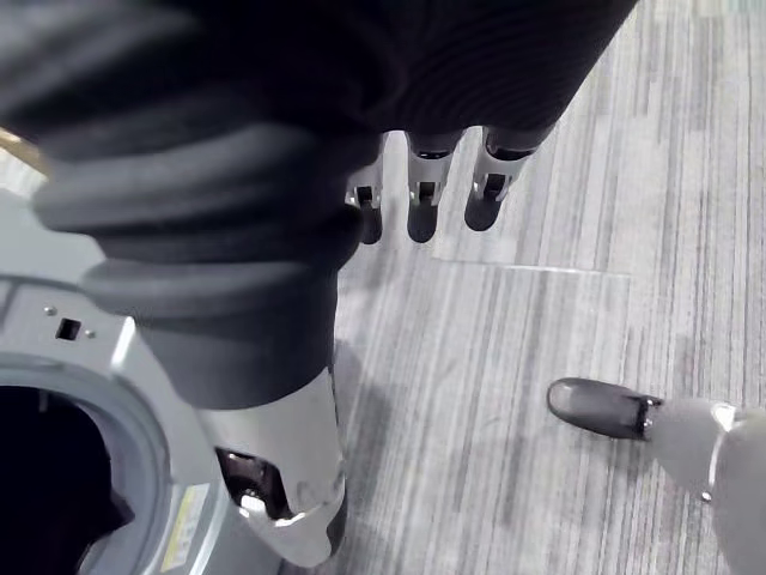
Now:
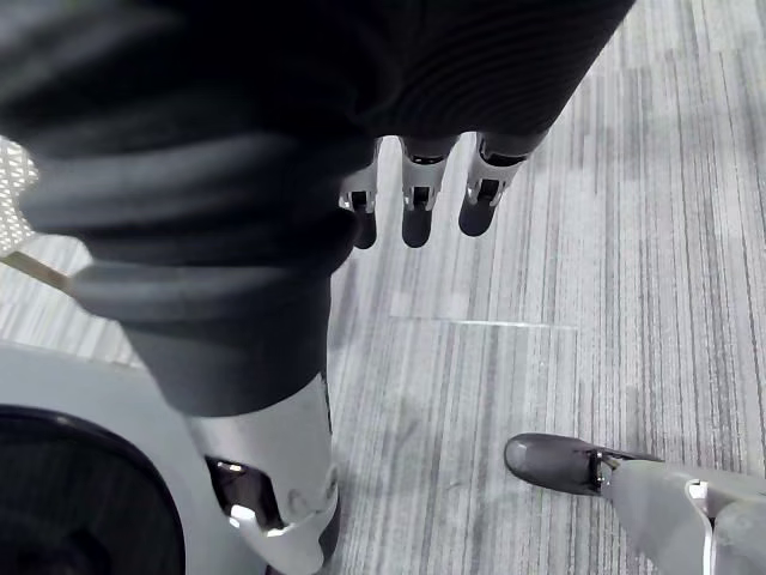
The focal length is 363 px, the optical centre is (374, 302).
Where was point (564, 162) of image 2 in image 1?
[627, 108]
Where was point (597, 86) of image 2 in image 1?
[667, 33]
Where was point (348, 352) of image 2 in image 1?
[387, 292]
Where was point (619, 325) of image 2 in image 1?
[674, 274]
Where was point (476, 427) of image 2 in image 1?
[519, 367]
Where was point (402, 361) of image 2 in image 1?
[444, 302]
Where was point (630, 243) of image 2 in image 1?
[691, 194]
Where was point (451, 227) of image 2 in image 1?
hidden
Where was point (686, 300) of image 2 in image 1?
[743, 252]
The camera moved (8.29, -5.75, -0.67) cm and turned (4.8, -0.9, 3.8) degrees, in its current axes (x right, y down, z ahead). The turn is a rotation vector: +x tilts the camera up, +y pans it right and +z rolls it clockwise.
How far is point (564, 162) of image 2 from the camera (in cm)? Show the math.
Same point in image 1: (627, 108)
Lens distortion: small
Corrected for the turn = (627, 108) rotated by (-4.8, 0.9, -3.8) degrees = (613, 128)
Disparity in x = 613 - 564 = 49 px
Pixels from centre = 613 - 374 = 239 px
Depth = (focal length * move right - pixels from centre * move ahead) / disparity = (363 * 8.29 - 239 * (-0.67)) / 49 = (3009.27 - (-160.13)) / 49 = 3169.4 / 49 = 64.7 cm
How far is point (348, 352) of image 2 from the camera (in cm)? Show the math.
Same point in image 1: (387, 292)
Lens distortion: small
Corrected for the turn = (387, 292) rotated by (-4.8, 0.9, -3.8) degrees = (393, 321)
Disparity in x = 393 - 348 = 45 px
Pixels from centre = 393 - 374 = 19 px
Depth = (focal length * move right - pixels from centre * move ahead) / disparity = (363 * 8.29 - 19 * (-0.67)) / 45 = (3009.27 - (-12.73)) / 45 = 3022 / 45 = 67.2 cm
